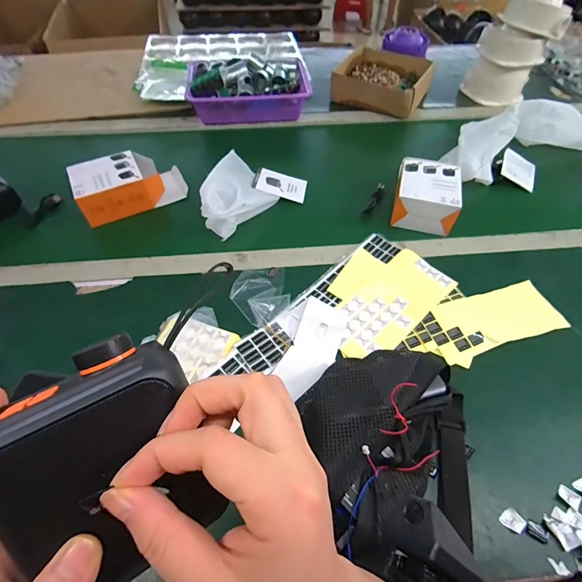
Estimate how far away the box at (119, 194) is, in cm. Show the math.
Endpoints: (73, 199), (176, 167)
Real span ≈ 19.5 cm
Span in pixels = √((176 - 73)² + (199 - 167)²) = 108 px
Focal length ≈ 350 px
Distance = focal length × real span / span in pixels = 350 × 19.5 / 108 = 63.2 cm
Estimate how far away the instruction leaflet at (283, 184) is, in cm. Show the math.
Endpoints: (254, 177), (305, 193)
Real span ≈ 10.2 cm
Span in pixels = √((305 - 254)² + (193 - 177)²) = 53 px
Distance = focal length × real span / span in pixels = 350 × 10.2 / 53 = 67.4 cm
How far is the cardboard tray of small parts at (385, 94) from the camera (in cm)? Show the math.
Endpoints: (334, 70), (427, 92)
Real span ≈ 24.0 cm
Span in pixels = √((427 - 334)² + (92 - 70)²) = 96 px
Distance = focal length × real span / span in pixels = 350 × 24.0 / 96 = 87.5 cm
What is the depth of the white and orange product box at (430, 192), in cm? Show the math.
Endpoints: (435, 161), (422, 232)
Real span ≈ 12.5 cm
Span in pixels = √((435 - 422)² + (232 - 161)²) = 72 px
Distance = focal length × real span / span in pixels = 350 × 12.5 / 72 = 60.8 cm
